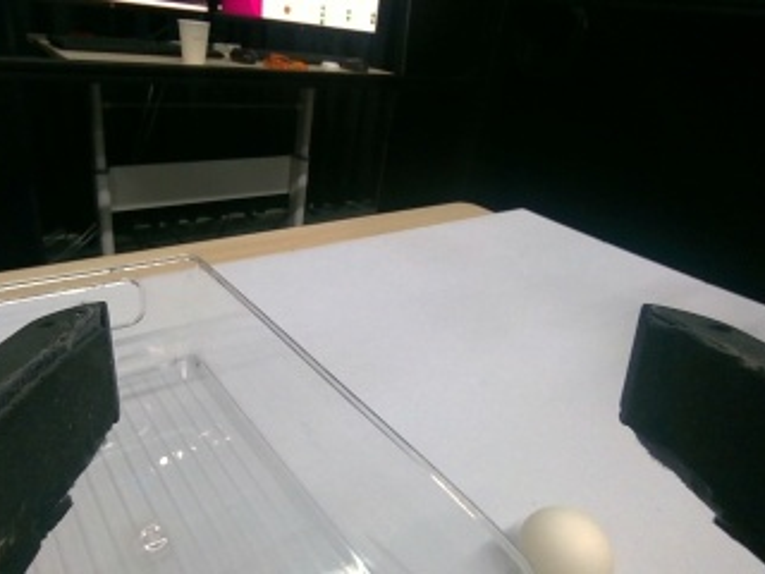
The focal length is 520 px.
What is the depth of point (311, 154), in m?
2.465
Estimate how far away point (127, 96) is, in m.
1.725
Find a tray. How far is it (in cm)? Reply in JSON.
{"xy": [249, 477], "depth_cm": 28.0}
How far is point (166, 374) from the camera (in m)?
0.347
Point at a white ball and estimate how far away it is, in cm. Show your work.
Location: (562, 541)
Endpoints: (522, 540), (608, 540)
Size in the image = 608 - 522 = 86 px
True size ≈ 3.7 cm
Depth = focal length × true size / size in the image = 520 × 3.7 / 86 = 22.4 cm
